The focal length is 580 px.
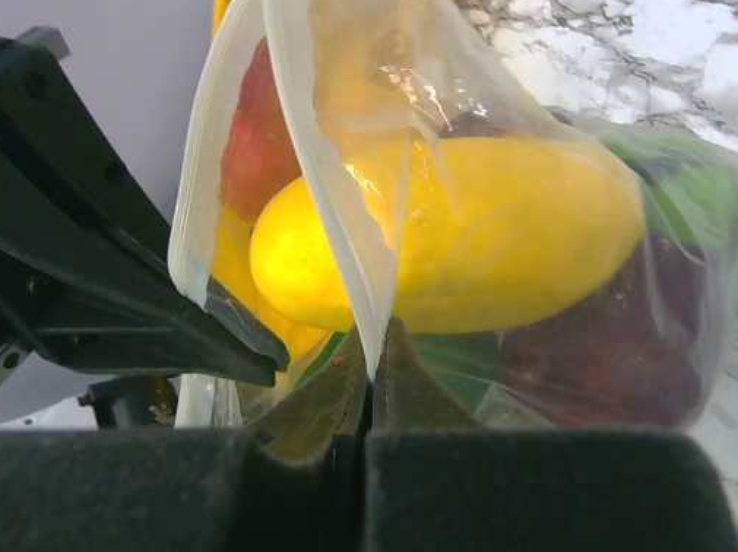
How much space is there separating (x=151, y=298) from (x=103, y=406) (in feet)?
1.106

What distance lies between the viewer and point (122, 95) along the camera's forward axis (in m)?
0.635

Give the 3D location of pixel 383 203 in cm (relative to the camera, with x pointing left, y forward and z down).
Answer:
(-0.4, 15.8, -2.0)

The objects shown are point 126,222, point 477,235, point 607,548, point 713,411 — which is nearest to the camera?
point 607,548

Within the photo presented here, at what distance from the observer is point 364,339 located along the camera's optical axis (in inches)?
4.77

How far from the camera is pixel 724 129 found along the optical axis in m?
0.284

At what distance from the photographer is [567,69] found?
1.137 ft

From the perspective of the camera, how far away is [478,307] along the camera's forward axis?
0.172 m

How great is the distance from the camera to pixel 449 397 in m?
0.090

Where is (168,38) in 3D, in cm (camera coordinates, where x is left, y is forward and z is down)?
(22.0, 63.3, -26.2)

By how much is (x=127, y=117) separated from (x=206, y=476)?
2.280 feet

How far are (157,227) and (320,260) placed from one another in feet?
0.208

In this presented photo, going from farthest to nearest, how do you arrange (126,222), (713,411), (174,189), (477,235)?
(174,189) → (713,411) → (126,222) → (477,235)

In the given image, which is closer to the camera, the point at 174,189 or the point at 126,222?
the point at 126,222

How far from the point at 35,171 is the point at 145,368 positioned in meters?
0.075

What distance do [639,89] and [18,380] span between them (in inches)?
29.24

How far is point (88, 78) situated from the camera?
0.606m

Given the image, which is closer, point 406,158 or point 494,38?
point 406,158

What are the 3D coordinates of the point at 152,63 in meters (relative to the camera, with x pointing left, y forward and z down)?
(0.238, 0.636, -0.235)

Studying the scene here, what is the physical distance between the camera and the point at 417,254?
0.159m

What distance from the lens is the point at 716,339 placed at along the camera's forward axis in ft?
0.887

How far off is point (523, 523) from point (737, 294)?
305 mm
